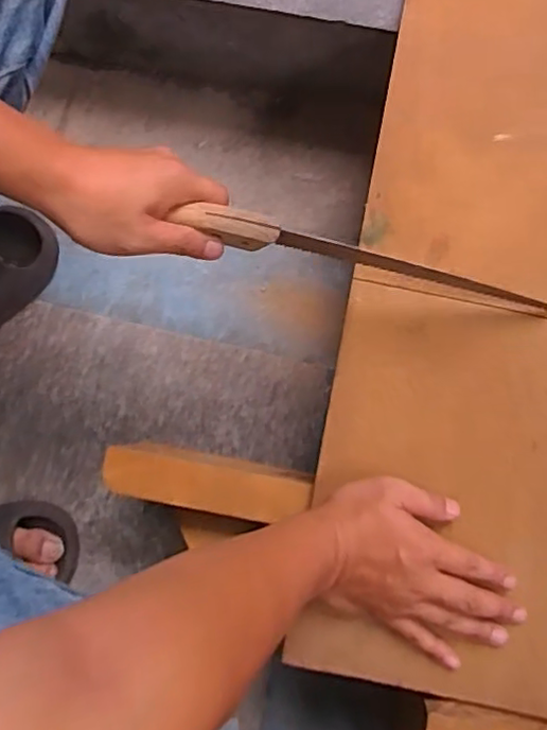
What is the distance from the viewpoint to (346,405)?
0.575m

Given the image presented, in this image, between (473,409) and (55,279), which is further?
(55,279)

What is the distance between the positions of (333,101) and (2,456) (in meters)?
0.575

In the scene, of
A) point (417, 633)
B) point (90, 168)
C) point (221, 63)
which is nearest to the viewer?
point (90, 168)

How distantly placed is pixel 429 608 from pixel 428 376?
183mm

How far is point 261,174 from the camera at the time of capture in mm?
813

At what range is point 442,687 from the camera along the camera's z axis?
556 millimetres

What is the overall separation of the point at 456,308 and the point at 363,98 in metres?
0.355

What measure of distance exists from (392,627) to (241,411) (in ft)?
1.013

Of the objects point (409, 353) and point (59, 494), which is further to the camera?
point (59, 494)

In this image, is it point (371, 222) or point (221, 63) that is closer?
point (371, 222)

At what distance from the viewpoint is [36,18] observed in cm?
51.6

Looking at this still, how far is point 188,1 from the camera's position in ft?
2.113

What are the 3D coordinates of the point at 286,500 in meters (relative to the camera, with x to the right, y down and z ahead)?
(0.014, 0.113, 0.589)

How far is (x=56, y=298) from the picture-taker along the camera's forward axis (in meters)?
0.814

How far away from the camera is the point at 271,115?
31.72 inches

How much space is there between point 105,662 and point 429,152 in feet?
1.542

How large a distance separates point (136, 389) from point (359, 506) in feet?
1.179

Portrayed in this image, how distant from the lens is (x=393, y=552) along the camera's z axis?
1.714 feet

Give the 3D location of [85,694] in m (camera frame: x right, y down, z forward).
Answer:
(-0.077, 0.135, 0.308)

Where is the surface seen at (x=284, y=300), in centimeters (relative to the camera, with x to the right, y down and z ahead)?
(1.5, -8.0, 78.3)

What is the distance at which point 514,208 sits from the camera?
563 mm

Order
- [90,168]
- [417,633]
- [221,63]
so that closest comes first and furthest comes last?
1. [90,168]
2. [417,633]
3. [221,63]
